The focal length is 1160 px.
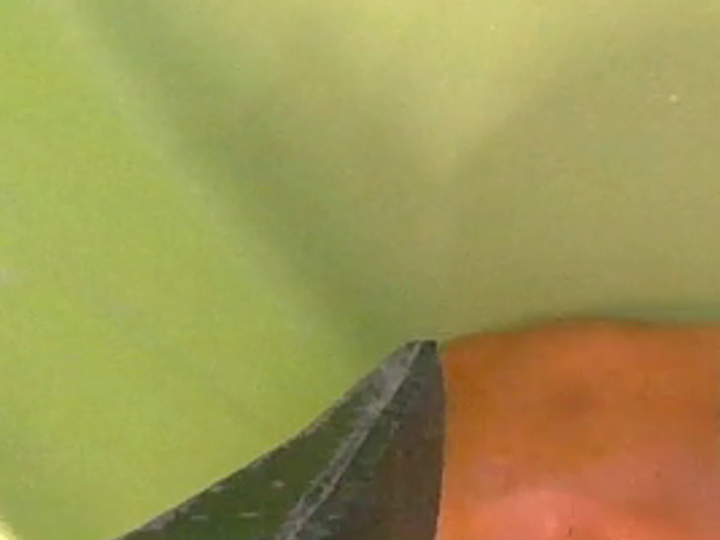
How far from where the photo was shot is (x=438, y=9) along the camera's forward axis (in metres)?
0.213

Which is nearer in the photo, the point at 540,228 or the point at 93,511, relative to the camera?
the point at 93,511

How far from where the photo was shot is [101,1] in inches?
8.84

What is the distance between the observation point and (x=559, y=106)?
0.709 feet

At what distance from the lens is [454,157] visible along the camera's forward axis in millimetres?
224

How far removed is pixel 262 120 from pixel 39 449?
72 mm

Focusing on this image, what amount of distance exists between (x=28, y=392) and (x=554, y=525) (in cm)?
8.7

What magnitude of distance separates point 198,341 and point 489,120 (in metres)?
0.068

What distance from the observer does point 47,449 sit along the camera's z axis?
197 mm

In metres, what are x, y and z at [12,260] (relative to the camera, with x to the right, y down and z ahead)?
(-0.055, -0.002, 0.204)

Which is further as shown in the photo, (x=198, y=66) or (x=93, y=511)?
(x=198, y=66)

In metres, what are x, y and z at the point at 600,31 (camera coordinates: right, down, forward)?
(0.044, -0.044, 0.209)

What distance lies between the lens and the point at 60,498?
0.640ft

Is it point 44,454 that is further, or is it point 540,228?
point 540,228

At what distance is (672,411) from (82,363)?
3.91 inches

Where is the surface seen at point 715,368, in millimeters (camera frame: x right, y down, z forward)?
(59, 17, 188)

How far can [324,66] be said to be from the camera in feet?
0.728

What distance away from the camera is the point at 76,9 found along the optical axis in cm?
22.5

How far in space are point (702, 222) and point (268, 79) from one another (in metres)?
0.088

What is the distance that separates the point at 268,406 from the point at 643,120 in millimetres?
91

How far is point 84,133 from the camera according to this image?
8.78 inches
